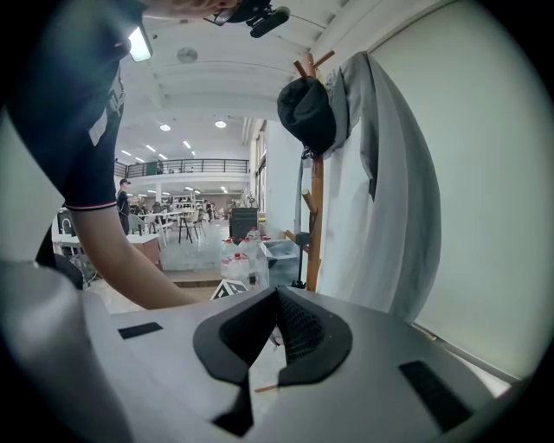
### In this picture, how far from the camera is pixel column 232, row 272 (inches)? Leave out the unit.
54.8

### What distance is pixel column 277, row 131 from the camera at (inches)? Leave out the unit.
87.6

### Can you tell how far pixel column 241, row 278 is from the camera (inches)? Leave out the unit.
54.7

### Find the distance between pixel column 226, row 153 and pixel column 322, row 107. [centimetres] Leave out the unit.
536.0

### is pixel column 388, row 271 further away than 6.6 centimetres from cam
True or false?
true

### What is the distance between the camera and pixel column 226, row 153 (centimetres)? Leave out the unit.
451.7

